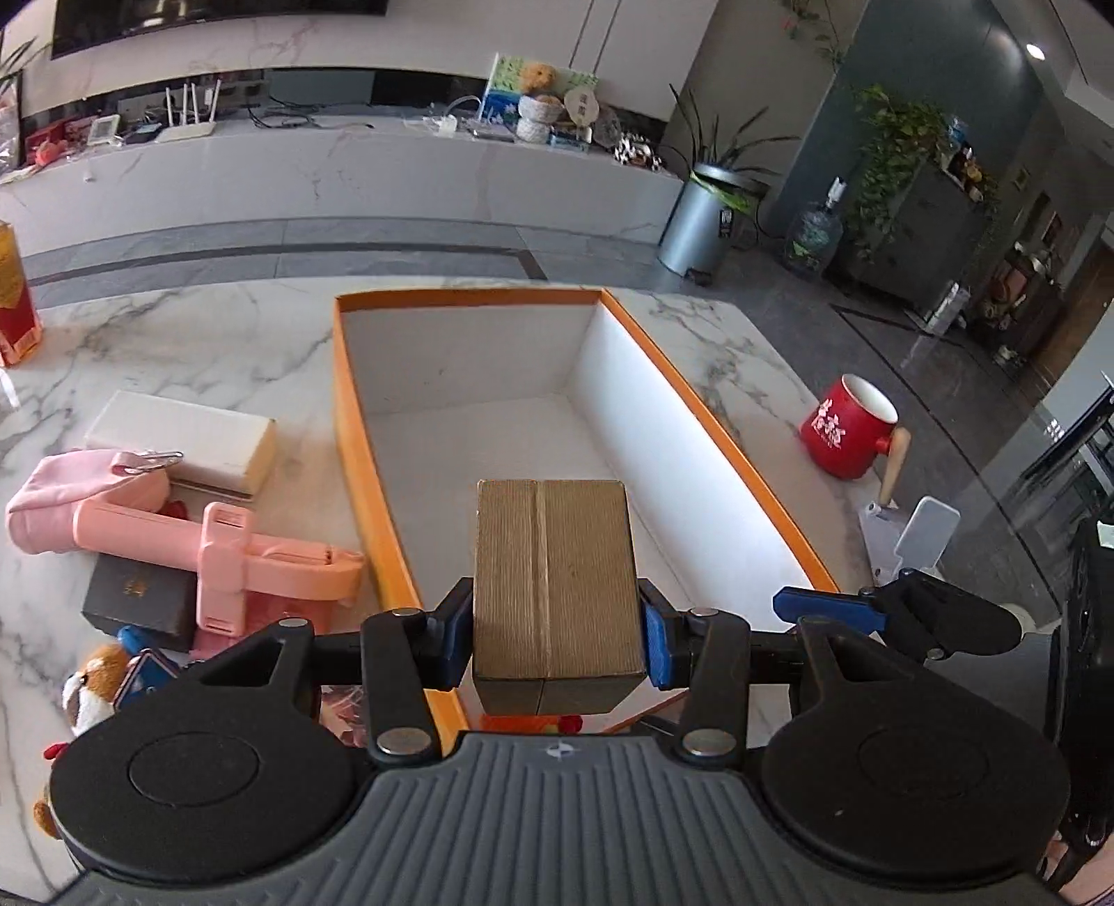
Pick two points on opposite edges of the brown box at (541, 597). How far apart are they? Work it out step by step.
True span ≈ 3.9 cm
Edges: (474, 597), (636, 597)
Apparent span = 636 − 474 = 162 px
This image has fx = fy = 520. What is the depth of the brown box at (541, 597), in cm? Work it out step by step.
Depth = focal length × true span / apparent span = 520 × 3.9 / 162 = 12.5 cm
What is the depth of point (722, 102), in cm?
165.6
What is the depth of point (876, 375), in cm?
182.3
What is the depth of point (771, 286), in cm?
203.2
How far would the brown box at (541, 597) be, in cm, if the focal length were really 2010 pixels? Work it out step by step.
Depth = focal length × true span / apparent span = 2010 × 3.9 / 162 = 48.4 cm
